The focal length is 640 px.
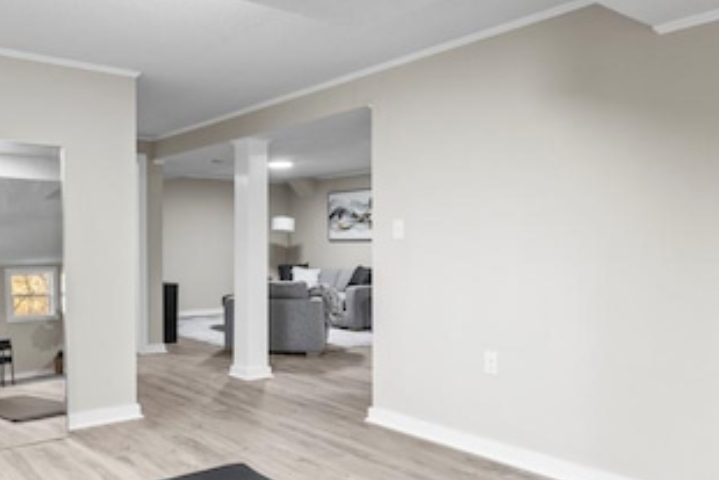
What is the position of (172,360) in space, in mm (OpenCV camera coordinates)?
(-1996, 1283, 6453)

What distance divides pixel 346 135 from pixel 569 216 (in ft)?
11.1

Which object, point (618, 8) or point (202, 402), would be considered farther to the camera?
point (202, 402)

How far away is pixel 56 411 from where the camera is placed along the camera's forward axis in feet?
12.2

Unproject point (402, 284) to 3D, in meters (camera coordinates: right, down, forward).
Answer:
(0.25, 0.30, 4.25)

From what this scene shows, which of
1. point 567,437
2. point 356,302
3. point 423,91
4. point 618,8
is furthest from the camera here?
point 356,302

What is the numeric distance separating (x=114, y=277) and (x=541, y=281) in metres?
2.67

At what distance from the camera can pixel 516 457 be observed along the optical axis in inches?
142

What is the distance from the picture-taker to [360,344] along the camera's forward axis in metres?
7.70

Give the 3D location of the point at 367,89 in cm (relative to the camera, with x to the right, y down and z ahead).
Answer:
(2, -104, 451)

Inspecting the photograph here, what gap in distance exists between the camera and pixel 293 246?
38.7 feet

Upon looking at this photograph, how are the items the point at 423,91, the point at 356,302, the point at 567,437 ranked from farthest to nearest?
1. the point at 356,302
2. the point at 423,91
3. the point at 567,437

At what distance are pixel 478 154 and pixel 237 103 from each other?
2347mm

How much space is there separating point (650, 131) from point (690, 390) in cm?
119

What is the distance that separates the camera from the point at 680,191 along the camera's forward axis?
313cm

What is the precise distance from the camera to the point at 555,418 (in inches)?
137

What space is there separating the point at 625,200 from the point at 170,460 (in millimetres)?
2696

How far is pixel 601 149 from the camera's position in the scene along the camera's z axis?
11.1 feet

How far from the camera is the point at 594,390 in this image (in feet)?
11.0

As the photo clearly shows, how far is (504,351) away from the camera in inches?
146

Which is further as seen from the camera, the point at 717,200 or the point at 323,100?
the point at 323,100

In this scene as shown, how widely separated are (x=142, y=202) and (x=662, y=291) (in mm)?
5279

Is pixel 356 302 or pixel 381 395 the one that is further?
pixel 356 302
